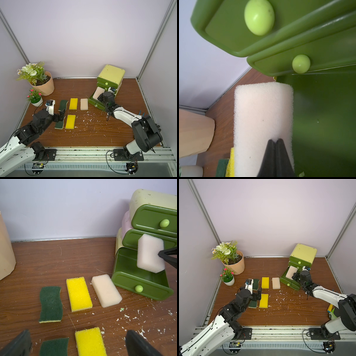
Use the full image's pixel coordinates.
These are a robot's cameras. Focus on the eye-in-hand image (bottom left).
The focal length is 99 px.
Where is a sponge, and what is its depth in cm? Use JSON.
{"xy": [149, 254], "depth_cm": 30.5}
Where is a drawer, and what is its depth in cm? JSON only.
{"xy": [141, 286], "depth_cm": 35.4}
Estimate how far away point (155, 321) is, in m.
0.327
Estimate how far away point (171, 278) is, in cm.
45.5
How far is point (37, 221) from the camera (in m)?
0.497
